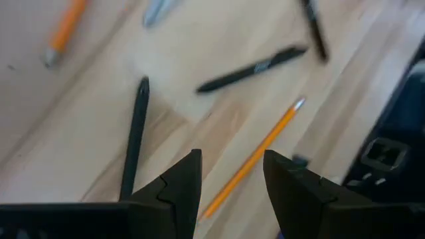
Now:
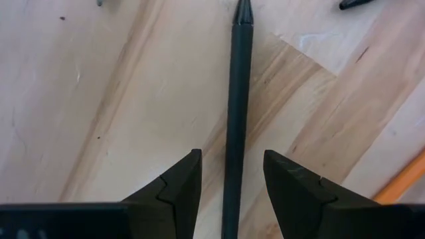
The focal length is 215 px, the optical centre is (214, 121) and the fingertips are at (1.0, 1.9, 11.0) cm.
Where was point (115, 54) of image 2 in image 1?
[50, 98]
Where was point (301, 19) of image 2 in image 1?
[177, 94]
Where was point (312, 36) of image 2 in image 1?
[183, 103]
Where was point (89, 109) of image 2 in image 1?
[17, 134]
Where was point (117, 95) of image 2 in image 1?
[45, 127]
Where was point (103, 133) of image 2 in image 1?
[25, 153]
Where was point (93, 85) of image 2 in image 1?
[25, 117]
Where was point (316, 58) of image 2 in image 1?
[184, 115]
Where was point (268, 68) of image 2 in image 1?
[156, 118]
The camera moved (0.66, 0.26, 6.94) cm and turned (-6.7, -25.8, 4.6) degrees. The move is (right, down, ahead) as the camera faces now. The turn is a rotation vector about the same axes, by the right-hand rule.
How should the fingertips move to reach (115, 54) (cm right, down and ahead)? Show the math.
Match in image 1: (50, 98)
Lens distortion: small
With the camera's turn undone = (50, 98) rotated by (6.7, 25.8, -4.6) degrees = (167, 86)
Parallax in x = 167 − 115 = 52 px
Pixels from centre = 167 − 214 = -47 px
Depth = (focal length × move right − pixels from centre × move ahead) / parallax = (215 × 0.66 − (-47) × 6.94) / 52 = (141.9 − (-326.18)) / 52 = 468.08 / 52 = 9.0 cm
Right of the camera = (x − centre x) × depth / focal length = (115 − 214) × 9.0 / 215 = -4.1 cm
Down from the camera = (y − centre y) × depth / focal length = (54 − 121) × 9.0 / 215 = -2.8 cm
From the fingertips = (right, down, depth) − fingertips = (-4.1, -2.8, 9.0) − (1.0, 1.9, 11.0) = (-5.1, -4.7, -2.0) cm
Between the fingers? no
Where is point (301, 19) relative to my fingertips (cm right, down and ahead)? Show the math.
Match in image 1: (177, 94)
Lens distortion: small
With the camera's turn undone = (177, 94) rotated by (6.7, 25.8, -4.6) degrees = (273, 66)
Parallax in y = 66 − 19 = 47 px
Pixels from centre = 66 − 121 = -55 px
Depth = (focal length × move down − pixels from centre × move ahead) / parallax = (215 × 0.26 − (-55) × 6.94) / 47 = (55.9 − (-381.7)) / 47 = 437.6 / 47 = 9.3 cm
Right of the camera = (x − centre x) × depth / focal length = (301 − 214) × 9.3 / 215 = 3.8 cm
Down from the camera = (y − centre y) × depth / focal length = (19 − 121) × 9.3 / 215 = -4.4 cm
From the fingertips = (right, down, depth) − fingertips = (3.8, -4.4, 9.3) − (1.0, 1.9, 11.0) = (2.8, -6.3, -1.7) cm
Between the fingers? no
